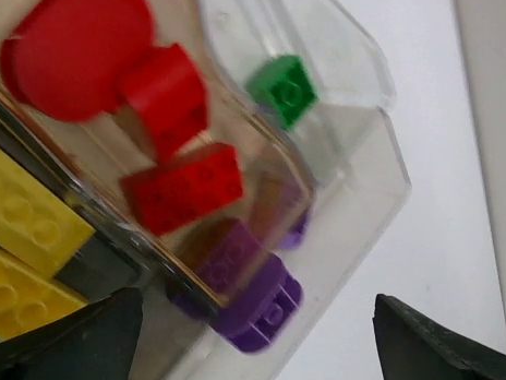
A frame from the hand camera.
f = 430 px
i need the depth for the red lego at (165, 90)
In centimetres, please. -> 19
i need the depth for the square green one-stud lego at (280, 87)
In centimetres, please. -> 25
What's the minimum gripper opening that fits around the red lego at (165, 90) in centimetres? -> 3
